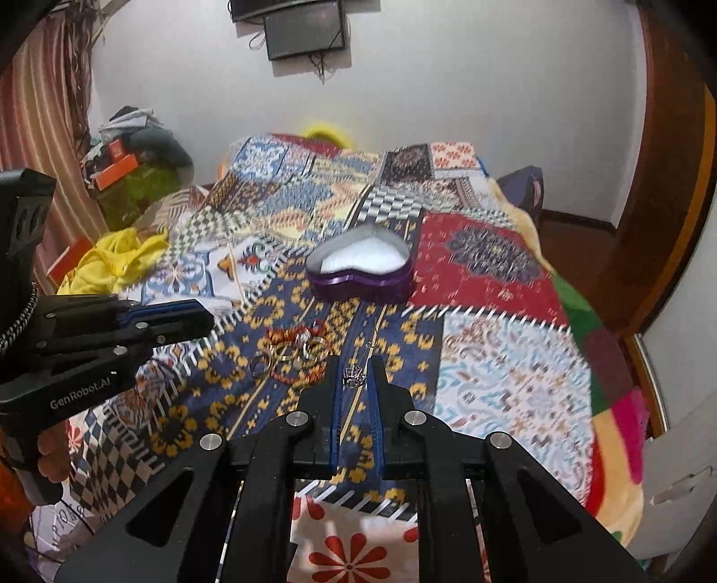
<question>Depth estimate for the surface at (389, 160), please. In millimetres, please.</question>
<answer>735 millimetres</answer>
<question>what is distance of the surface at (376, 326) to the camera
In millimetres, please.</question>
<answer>218 millimetres</answer>
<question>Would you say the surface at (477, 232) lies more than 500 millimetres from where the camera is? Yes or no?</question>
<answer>no</answer>
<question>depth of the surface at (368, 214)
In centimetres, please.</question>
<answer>37.1 centimetres</answer>
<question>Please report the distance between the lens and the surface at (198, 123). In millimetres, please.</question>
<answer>1262 millimetres</answer>
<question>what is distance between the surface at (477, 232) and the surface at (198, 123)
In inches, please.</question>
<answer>68.5 inches</answer>
